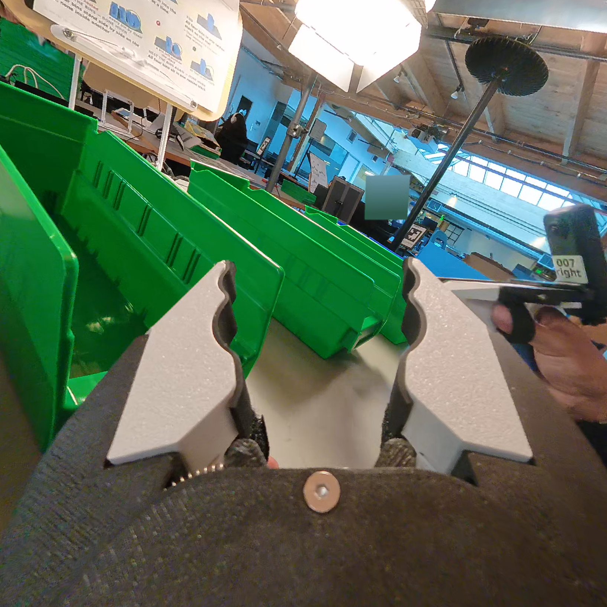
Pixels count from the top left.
Find the distance between pixel (x=174, y=129) and the camera. Give it in inches. Just the number.
72.8

Find the distance between pixel (x=379, y=392) and the camera. Give it in inches. Just the number.
12.4

Find the distance between pixel (x=443, y=533) and the camera. Give it in inches. Just the number.
1.8

Find the distance between pixel (x=232, y=40) and the camera. Give it in inches. Just the number.
23.0

Find the distance between pixel (x=150, y=498) and the camera. Give it in inches. Just the number.
2.2

